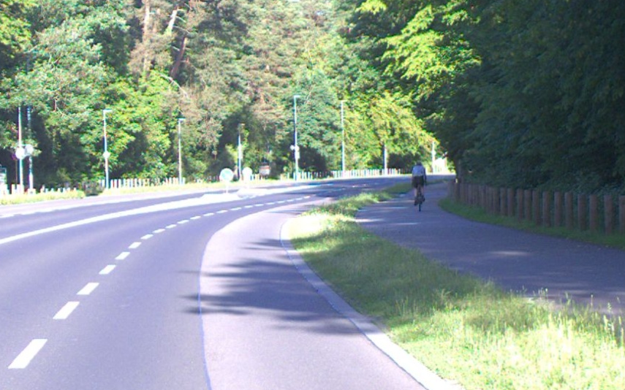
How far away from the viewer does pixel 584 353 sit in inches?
721

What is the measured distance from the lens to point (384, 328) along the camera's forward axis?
77.3 feet

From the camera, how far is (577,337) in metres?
19.9

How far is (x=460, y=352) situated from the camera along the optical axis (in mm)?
20205

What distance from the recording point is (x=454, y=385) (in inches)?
687

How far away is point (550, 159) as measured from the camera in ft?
220

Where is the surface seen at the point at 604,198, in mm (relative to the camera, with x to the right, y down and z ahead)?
(5904, 69, 50958)

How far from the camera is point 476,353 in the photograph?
19.9 m

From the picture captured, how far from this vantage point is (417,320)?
940 inches

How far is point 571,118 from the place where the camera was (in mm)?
62136

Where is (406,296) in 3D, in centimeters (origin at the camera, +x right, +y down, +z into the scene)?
(105, 112, 2802)

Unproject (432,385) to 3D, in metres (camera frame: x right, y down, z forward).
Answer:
(0.83, 1.32, 17.43)
